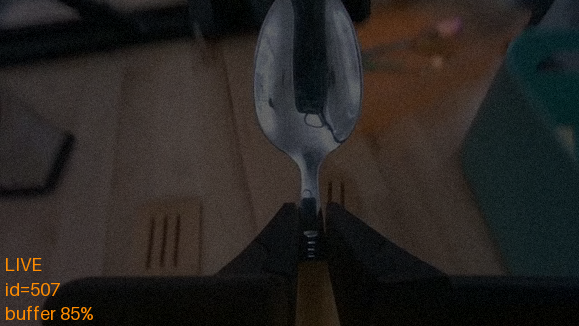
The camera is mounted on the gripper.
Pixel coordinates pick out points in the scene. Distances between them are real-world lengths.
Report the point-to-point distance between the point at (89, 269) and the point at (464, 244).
approx. 33 cm

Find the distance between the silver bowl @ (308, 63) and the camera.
approx. 11 cm

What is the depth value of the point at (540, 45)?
approx. 24 cm

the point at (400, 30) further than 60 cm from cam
no

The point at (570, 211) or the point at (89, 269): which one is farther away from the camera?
the point at (89, 269)

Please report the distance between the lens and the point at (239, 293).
approx. 3 cm

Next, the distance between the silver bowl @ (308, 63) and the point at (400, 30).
approx. 40 cm

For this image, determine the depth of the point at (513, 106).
approx. 21 cm

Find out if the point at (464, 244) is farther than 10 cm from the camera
yes

